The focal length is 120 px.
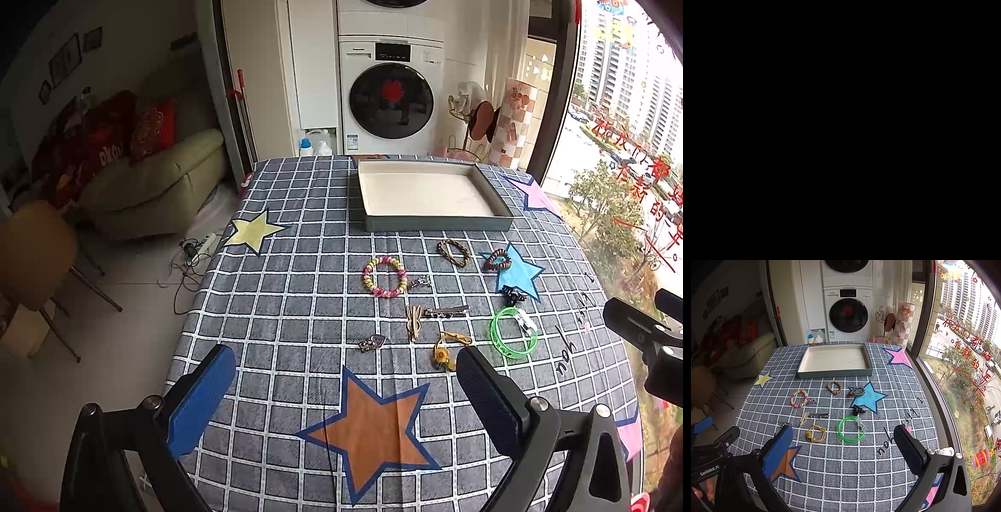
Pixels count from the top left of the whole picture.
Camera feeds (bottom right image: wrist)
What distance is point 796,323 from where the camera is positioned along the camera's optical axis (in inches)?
44.02

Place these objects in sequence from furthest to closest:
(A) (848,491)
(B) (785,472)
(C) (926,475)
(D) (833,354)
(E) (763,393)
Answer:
(D) (833,354) → (E) (763,393) → (B) (785,472) → (A) (848,491) → (C) (926,475)

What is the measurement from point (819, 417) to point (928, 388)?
1091 mm

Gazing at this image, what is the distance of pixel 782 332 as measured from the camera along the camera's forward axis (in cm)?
112.5

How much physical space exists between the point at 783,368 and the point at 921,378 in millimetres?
1254

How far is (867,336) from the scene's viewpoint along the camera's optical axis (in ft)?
5.073

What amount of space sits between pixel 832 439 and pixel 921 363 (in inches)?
52.01

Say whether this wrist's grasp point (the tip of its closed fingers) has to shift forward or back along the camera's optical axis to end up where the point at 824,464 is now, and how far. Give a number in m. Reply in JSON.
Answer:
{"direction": "forward", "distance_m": 0.135}

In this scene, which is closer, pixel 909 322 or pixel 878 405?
pixel 878 405

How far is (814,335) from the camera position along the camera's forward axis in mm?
1523

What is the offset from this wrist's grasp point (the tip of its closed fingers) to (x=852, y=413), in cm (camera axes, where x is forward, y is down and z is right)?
(22.9, 2.9, 3.0)

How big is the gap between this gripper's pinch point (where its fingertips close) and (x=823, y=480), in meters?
0.220

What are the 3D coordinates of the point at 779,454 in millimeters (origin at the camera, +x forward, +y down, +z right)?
(77, 50, -51)

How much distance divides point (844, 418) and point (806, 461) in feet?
0.541

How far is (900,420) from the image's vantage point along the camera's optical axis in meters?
0.334

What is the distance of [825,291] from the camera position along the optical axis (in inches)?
41.74

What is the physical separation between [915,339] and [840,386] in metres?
1.236

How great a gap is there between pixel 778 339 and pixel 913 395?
158.3 cm

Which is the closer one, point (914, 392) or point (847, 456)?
point (847, 456)

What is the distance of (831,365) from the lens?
504 mm

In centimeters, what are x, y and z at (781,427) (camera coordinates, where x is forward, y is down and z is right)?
(33.2, 11.2, -19.6)

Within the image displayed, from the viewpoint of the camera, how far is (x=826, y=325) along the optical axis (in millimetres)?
1456

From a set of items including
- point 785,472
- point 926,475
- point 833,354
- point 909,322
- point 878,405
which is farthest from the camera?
point 909,322

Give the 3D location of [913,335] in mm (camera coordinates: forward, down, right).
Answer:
(1121, -681, 848)

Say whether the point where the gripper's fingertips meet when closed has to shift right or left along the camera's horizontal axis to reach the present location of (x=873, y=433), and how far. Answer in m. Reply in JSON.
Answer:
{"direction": "right", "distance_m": 0.085}

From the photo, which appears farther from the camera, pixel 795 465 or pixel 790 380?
pixel 790 380

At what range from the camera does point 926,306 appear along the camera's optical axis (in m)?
0.731
